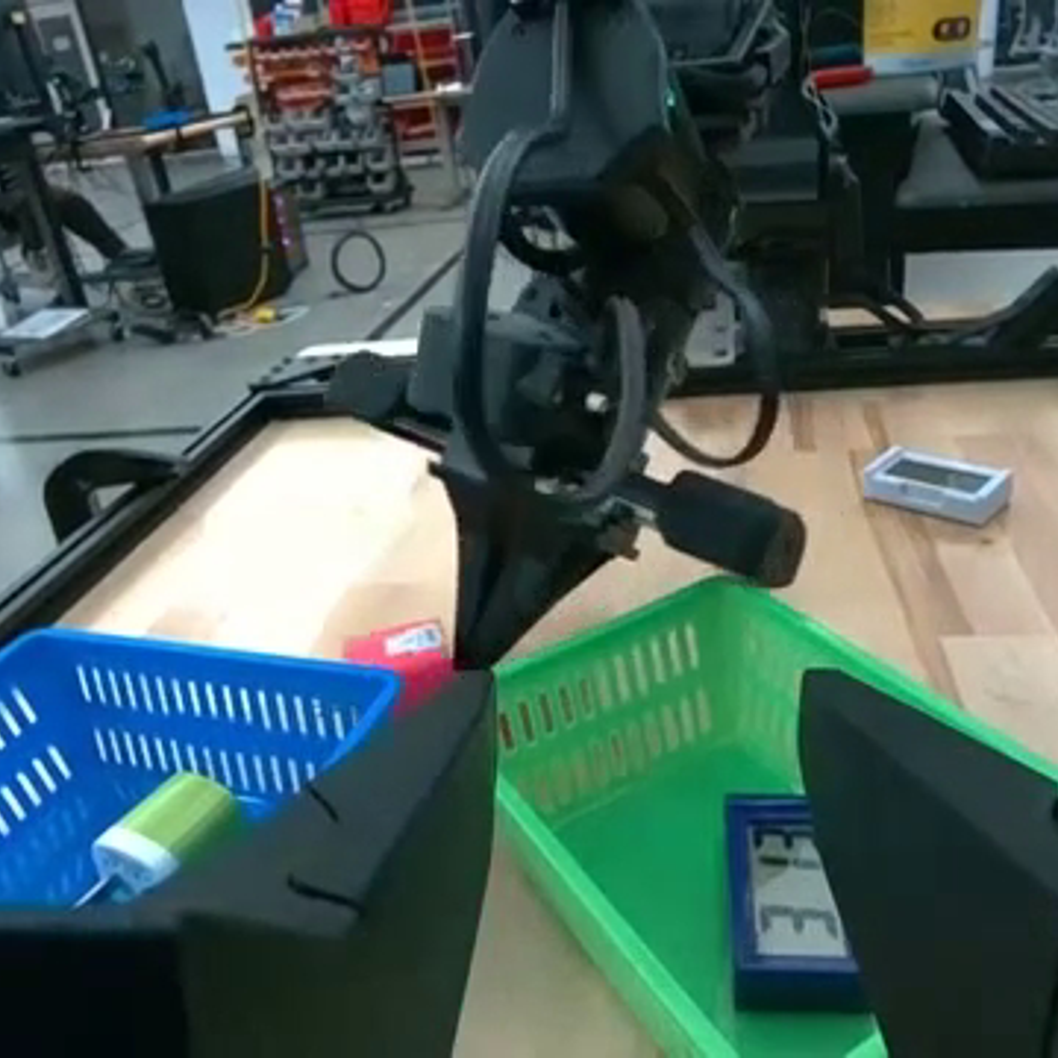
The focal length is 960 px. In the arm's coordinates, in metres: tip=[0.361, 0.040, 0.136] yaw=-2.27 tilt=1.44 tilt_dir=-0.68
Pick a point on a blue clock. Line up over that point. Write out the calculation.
Blue clock: at (797, 971)
Where the gripper would land: below the image
Offset right in the image ~ 0.031 m
Offset up in the image ~ 0.068 m
Image right, in the arm's axes = (cos(yaw), sin(yaw)) = (cos(-2.27), sin(-2.27)) = (-0.644, -0.765)
Image up, in the arm's axes = (-sin(yaw), cos(yaw)) = (0.765, -0.644)
Move = offset right * image right + offset up * image up = 0.031 * (-0.644, -0.765) + 0.068 * (0.765, -0.644) = (0.032, -0.068) m
New position = tip + move = (0.361, 0.040) + (0.032, -0.068) = (0.393, -0.028) m
Distance to move = sqrt(0.032**2 + (-0.068)**2) = 0.075 m
Lined up before the move (within 0.02 m)? 0.075 >= 0.02, so no
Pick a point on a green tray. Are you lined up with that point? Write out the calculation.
Green tray: at (653, 706)
Where the gripper would land: below the image
Offset right in the image ~ 0.003 m
Offset up in the image ~ 0.164 m
Image right, in the arm's axes = (cos(yaw), sin(yaw)) = (cos(-2.27), sin(-2.27)) = (-0.644, -0.765)
Image up, in the arm's axes = (-sin(yaw), cos(yaw)) = (0.765, -0.644)
Move = offset right * image right + offset up * image up = 0.003 * (-0.644, -0.765) + 0.164 * (0.765, -0.644) = (0.124, -0.108) m
New position = tip + move = (0.361, 0.040) + (0.124, -0.108) = (0.485, -0.068) m
Distance to move = sqrt(0.124**2 + (-0.108)**2) = 0.164 m
Lined up (within 0.02 m)? 0.164 >= 0.02, so no
